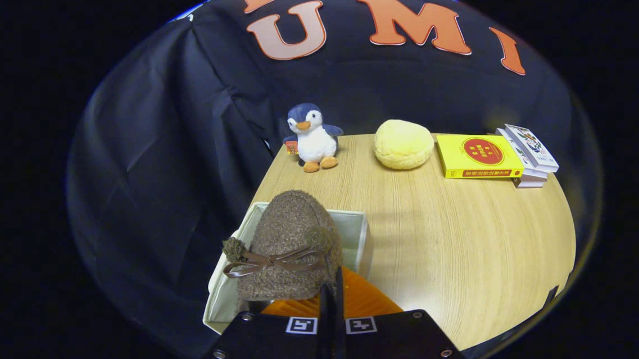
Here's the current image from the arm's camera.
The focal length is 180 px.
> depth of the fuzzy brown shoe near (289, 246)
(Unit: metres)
0.129 m.
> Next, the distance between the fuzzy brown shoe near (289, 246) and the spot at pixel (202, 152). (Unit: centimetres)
86.4 cm.
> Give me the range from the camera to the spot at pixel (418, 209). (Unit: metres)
0.382 m.
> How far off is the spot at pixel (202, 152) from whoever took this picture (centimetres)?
76.2 cm.
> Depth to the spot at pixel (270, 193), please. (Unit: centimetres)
56.2 cm.
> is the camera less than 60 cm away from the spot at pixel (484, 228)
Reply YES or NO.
YES.
